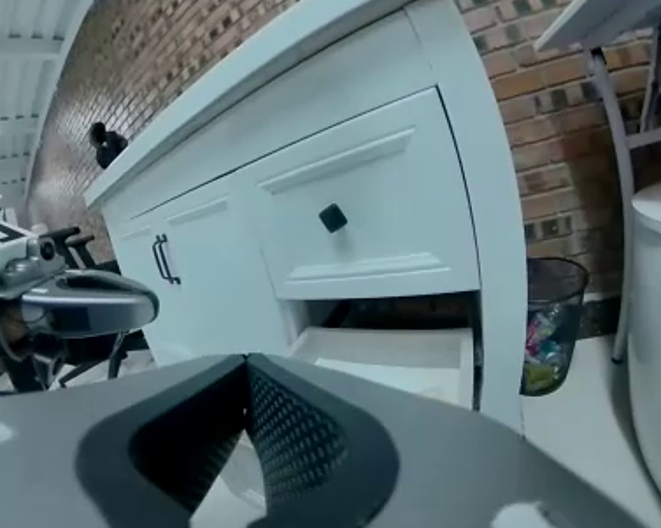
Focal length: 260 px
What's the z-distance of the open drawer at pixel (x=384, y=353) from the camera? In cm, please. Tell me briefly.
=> The range from the camera to the open drawer at pixel (x=384, y=353) is 41.7 cm.
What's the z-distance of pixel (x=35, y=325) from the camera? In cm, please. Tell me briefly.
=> The range from the camera to pixel (x=35, y=325) is 11.9 cm.
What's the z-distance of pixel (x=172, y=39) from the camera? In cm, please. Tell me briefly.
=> The range from the camera to pixel (x=172, y=39) is 79.2 cm.
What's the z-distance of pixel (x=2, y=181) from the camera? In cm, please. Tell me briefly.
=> The range from the camera to pixel (x=2, y=181) is 200.6 cm.
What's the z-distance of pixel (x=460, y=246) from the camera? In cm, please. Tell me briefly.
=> The range from the camera to pixel (x=460, y=246) is 29.5 cm.
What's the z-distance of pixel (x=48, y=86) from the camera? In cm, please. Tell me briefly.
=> The range from the camera to pixel (x=48, y=86) is 150.7 cm.
